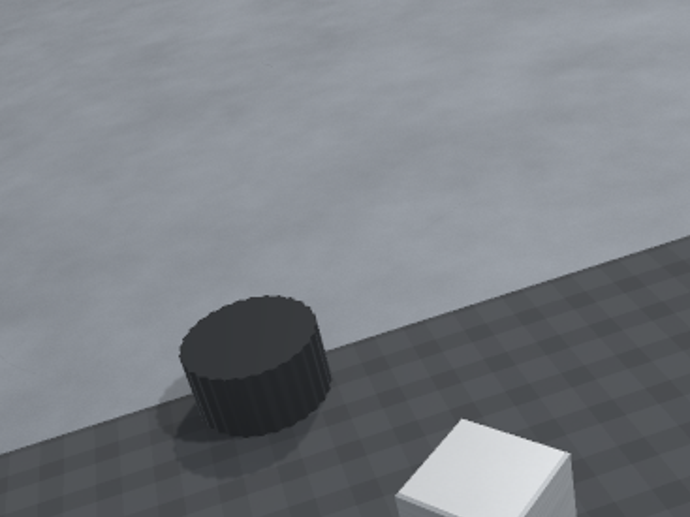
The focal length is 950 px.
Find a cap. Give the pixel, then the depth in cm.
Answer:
(256, 365), 26.8 cm

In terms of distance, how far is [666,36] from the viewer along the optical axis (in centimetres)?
47.6

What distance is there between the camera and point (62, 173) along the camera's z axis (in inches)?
19.07

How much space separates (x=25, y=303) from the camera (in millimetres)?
375

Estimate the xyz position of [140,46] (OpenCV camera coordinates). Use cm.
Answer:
(-13.9, -14.4, 65.6)

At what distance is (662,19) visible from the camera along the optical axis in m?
0.496

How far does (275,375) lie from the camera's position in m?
0.266

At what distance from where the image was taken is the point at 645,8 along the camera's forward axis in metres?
0.516

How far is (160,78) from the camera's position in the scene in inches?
23.08

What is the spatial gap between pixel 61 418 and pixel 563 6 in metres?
0.377

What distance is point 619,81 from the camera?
0.441 metres

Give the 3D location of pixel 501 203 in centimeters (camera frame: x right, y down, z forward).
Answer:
(5.9, -2.1, 36.5)
